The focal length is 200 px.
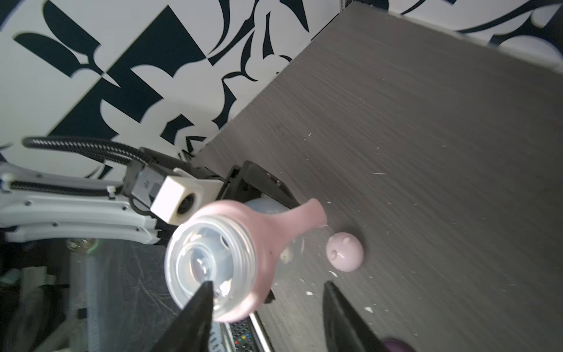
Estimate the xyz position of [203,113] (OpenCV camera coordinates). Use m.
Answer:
(-0.227, -0.200, 0.663)

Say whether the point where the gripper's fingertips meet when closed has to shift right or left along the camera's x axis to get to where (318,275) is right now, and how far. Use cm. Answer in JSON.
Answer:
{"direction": "right", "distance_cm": 9.5}

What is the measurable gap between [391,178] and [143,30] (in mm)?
626

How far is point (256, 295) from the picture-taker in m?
0.106

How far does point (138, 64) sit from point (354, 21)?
2.021 ft

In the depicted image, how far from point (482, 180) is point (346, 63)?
0.397 meters

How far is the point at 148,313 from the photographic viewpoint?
0.527 meters

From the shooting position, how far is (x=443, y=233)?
1.110ft

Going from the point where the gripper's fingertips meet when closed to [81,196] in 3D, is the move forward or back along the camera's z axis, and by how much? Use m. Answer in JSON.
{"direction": "forward", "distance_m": 0.171}

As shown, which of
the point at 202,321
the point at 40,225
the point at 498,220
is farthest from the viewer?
the point at 498,220

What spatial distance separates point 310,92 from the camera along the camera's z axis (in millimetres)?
565

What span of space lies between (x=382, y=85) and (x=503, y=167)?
0.272 m

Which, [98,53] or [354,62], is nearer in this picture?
[98,53]

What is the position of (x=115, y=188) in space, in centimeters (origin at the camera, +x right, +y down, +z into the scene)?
(-21.9, 1.5, 27.9)

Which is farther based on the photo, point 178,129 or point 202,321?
point 178,129

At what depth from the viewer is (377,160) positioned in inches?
16.70

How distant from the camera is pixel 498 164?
1.115ft

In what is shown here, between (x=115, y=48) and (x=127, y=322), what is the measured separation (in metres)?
0.657

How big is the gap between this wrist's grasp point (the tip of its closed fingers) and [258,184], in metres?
0.123

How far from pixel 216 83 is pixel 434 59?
573 millimetres

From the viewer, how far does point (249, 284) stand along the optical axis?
10.3cm

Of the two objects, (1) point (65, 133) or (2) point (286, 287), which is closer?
(2) point (286, 287)

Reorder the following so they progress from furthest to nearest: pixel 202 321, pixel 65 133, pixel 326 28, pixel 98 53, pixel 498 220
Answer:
pixel 326 28 > pixel 65 133 > pixel 98 53 > pixel 498 220 > pixel 202 321

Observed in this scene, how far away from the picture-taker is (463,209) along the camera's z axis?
1.110 feet

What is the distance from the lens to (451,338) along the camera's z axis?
29.4 centimetres

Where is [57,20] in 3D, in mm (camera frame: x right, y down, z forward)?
(-409, -283, 377)

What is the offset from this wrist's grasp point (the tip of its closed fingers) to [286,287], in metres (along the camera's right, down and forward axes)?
(0.033, 0.163, 0.318)
